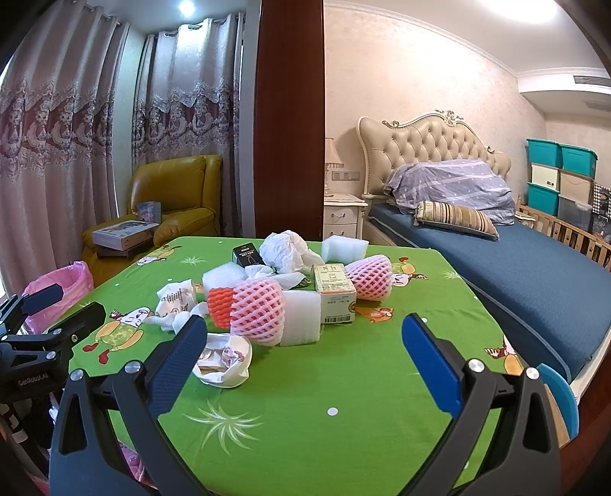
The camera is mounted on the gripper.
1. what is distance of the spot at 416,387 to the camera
About 21 centimetres.
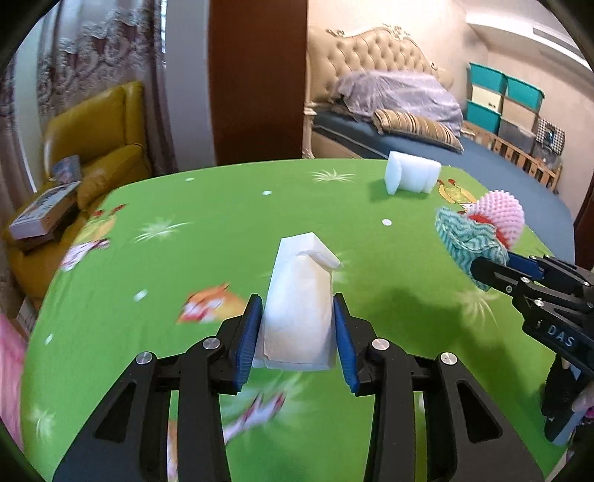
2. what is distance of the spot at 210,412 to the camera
About 4 centimetres.
